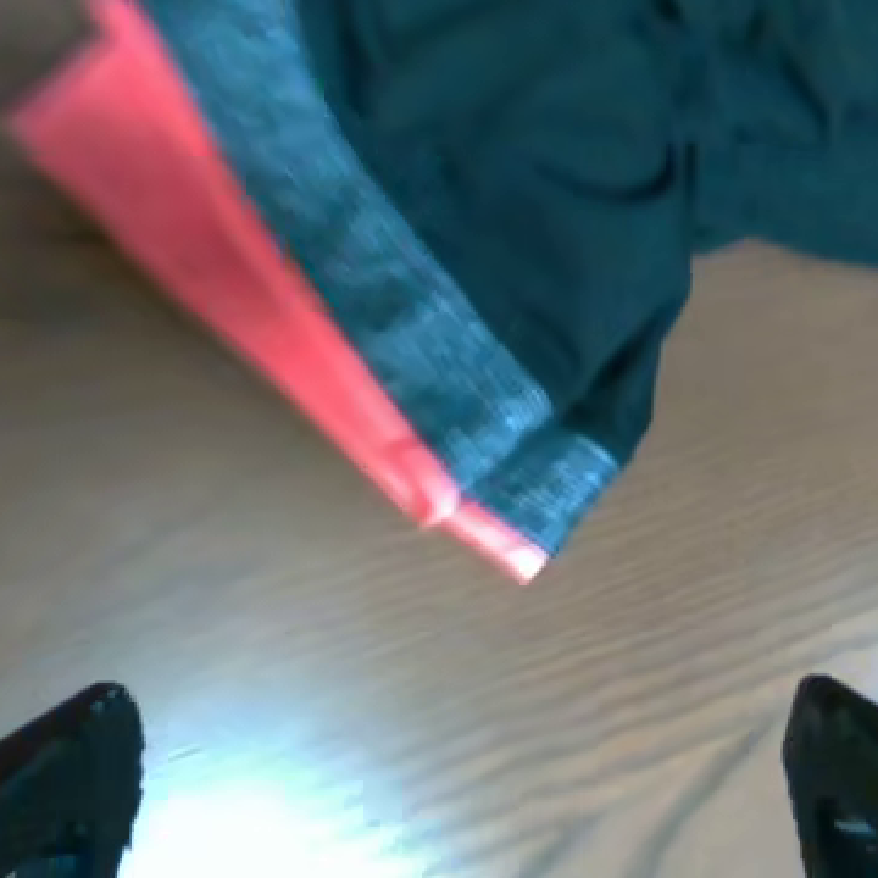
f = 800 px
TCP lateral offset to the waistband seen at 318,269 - Left 3.7 centimeters.
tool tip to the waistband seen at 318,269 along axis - 15.8 centimeters.
